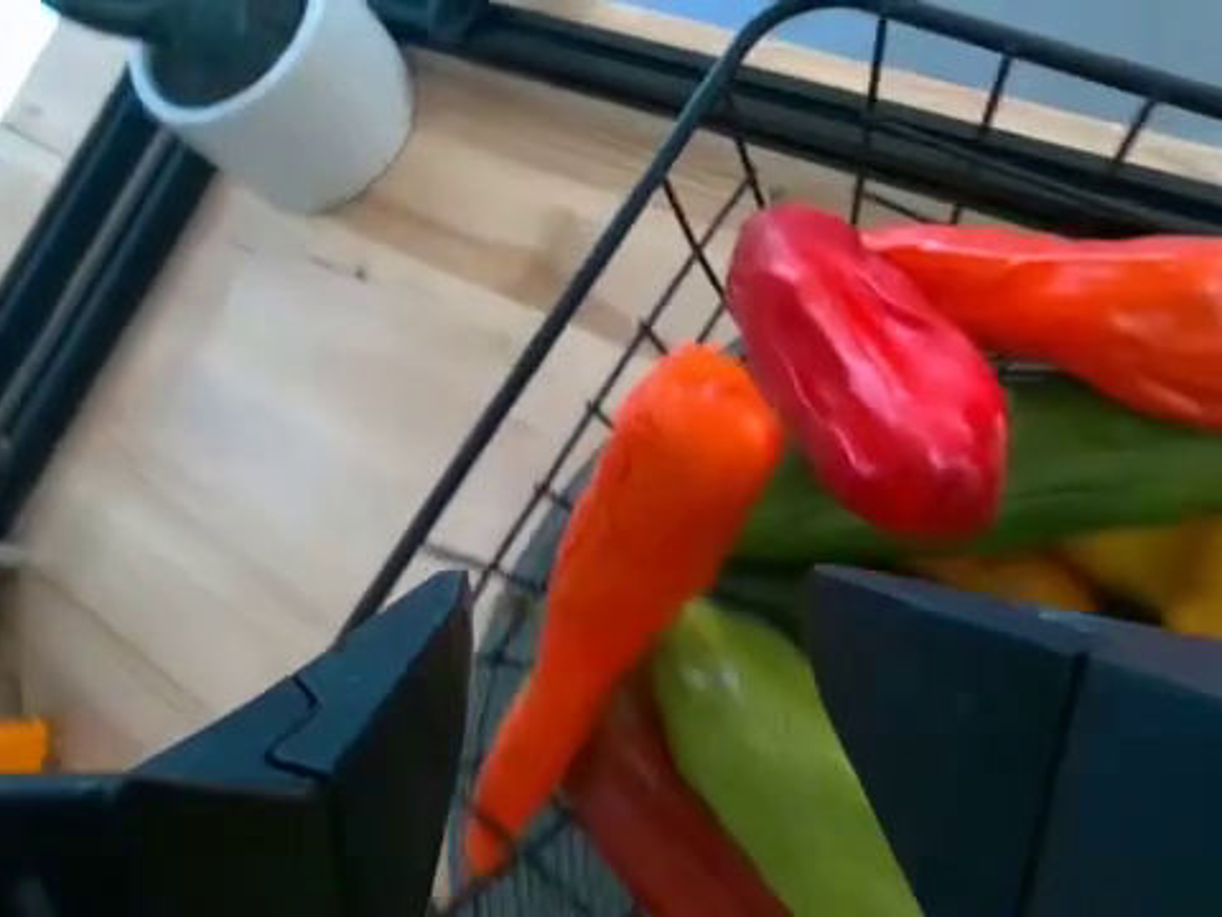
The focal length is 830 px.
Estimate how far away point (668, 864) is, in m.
0.188
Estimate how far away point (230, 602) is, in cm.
35.9
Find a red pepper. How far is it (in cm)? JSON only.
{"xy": [882, 385], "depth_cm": 15.9}
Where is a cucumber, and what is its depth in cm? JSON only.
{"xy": [1113, 469], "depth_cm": 18.4}
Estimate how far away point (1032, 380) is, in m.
0.195
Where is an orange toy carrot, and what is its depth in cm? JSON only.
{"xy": [693, 447], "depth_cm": 14.4}
